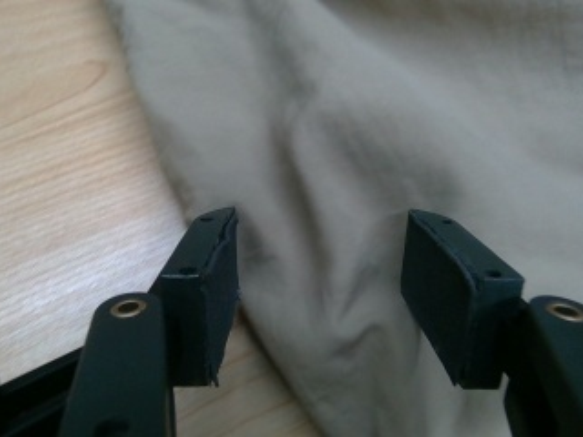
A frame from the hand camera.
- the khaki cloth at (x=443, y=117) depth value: 5.2 in.
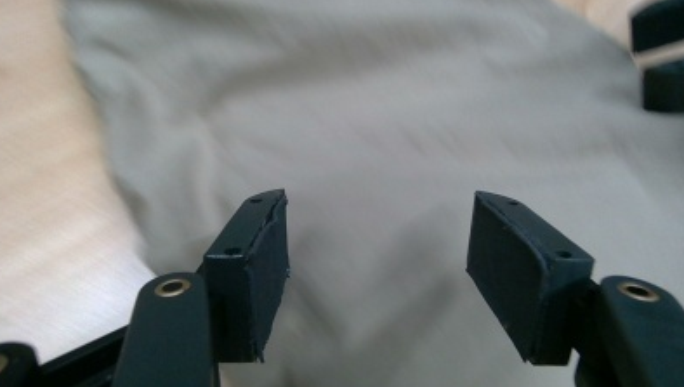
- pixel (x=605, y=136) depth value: 7.3 in.
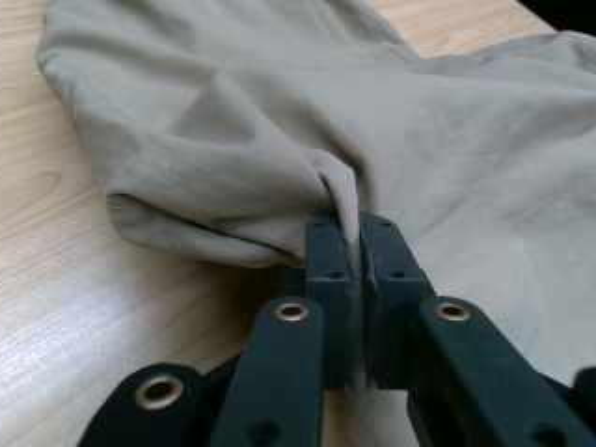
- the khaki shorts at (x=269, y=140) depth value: 4.1 in.
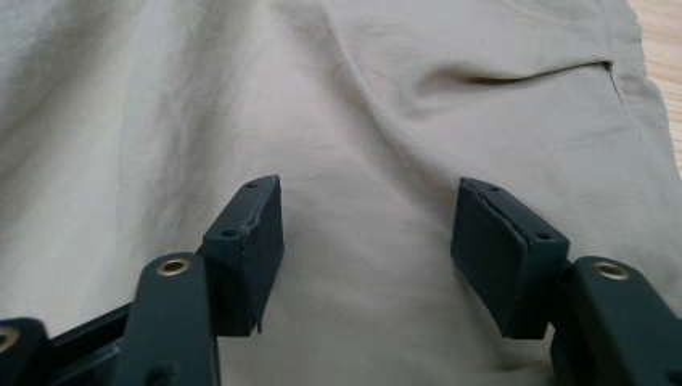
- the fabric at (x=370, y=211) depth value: 4.0 in.
